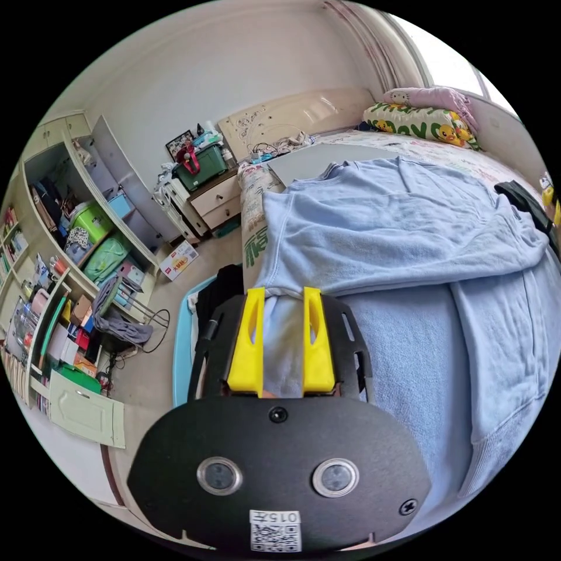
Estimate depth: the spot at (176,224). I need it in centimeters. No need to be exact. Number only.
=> 179
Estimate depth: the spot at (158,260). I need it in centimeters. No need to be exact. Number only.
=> 215
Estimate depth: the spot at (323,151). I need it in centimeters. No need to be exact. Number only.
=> 91
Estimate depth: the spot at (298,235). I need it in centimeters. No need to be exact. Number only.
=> 26
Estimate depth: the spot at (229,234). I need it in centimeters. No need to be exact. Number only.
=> 195
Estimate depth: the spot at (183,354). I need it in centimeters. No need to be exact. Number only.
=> 64
